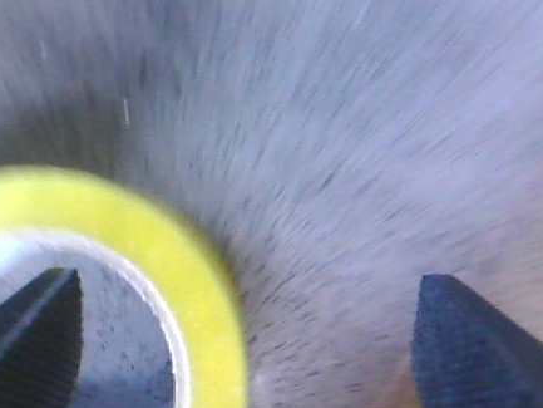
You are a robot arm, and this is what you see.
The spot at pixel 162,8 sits 20.8 centimetres from the camera.
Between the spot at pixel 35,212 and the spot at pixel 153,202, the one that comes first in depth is the spot at pixel 35,212.
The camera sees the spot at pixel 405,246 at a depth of 20.6 centimetres.
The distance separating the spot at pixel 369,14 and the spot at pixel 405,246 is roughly 7.9 centimetres.
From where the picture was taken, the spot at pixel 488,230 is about 20.2 centimetres away.
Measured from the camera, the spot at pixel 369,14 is 20.8 centimetres away.
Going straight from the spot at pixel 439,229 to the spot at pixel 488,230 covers 1.5 centimetres.
